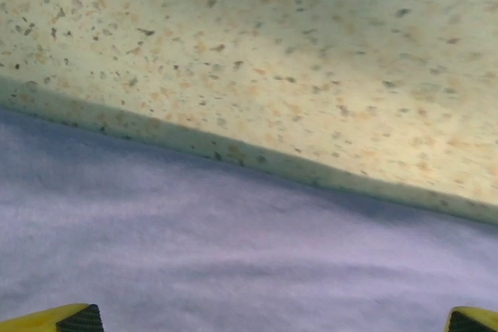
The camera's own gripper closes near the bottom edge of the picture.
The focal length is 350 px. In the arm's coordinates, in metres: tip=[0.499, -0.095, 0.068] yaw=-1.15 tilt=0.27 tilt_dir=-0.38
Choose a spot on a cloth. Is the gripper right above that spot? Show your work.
Cloth: at (250, 290)
Going straight down, the gripper lands at: (245, 241)
Gap right in the picture ≈ 0.003 m
Gap up in the picture ≈ -0.023 m
Picture right, in the arm's axes = (cos(yaw), sin(yaw)) = (cos(-1.15), sin(-1.15)) = (0.408, -0.913)
Picture up, in the arm's axes = (-sin(yaw), cos(yaw)) = (0.913, 0.408)
Move = gap right · picture right + gap up · picture up = 0.003 · (0.408, -0.913) + (-0.023) · (0.913, 0.408) = (-0.020, -0.012) m
Target = tip + move = (0.499, -0.095) + (-0.020, -0.012) = (0.479, -0.107) m
Distance to move = √((-0.020)² + (-0.012)²) = 0.023 m
Lined up (within 0.02 m)? 0.023 ≥ 0.02, so no
